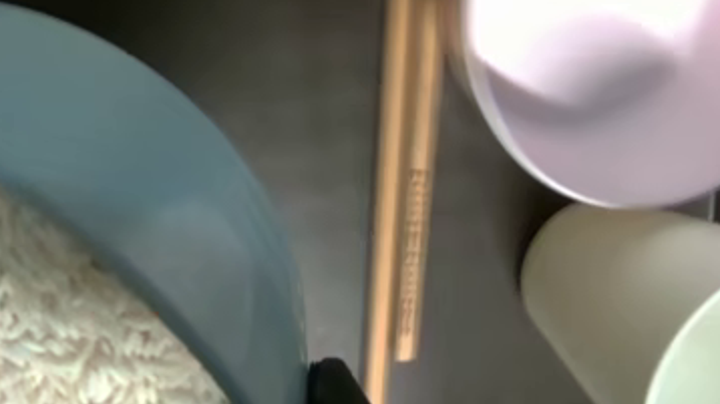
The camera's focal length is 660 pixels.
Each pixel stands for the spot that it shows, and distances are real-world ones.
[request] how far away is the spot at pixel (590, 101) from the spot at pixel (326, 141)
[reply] about 96 mm
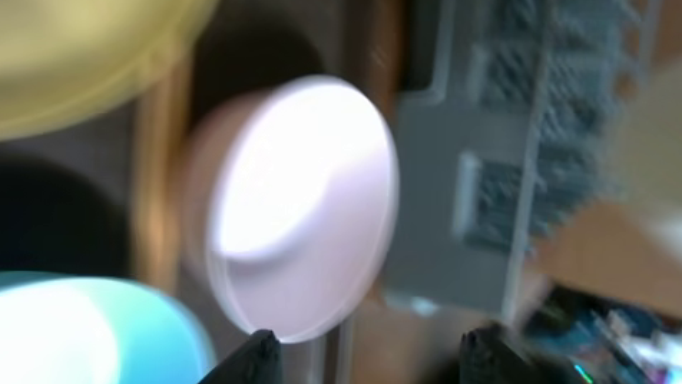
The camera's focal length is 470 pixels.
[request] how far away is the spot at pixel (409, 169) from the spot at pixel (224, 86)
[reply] about 161 mm
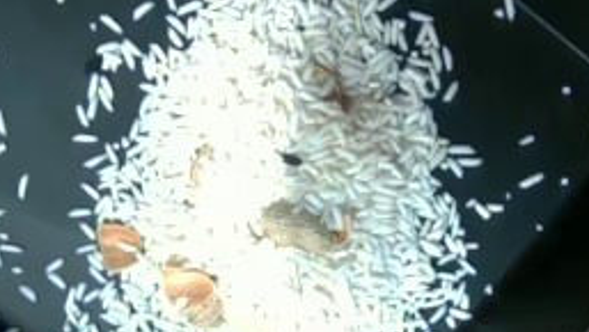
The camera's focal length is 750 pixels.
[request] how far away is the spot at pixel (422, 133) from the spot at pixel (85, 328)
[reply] about 109 mm
